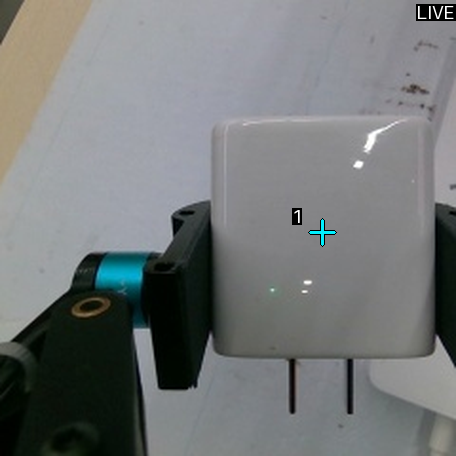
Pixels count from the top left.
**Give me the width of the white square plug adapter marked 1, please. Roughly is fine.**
5 centimeters

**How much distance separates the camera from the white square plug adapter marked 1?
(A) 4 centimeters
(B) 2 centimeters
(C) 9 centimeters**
(C)

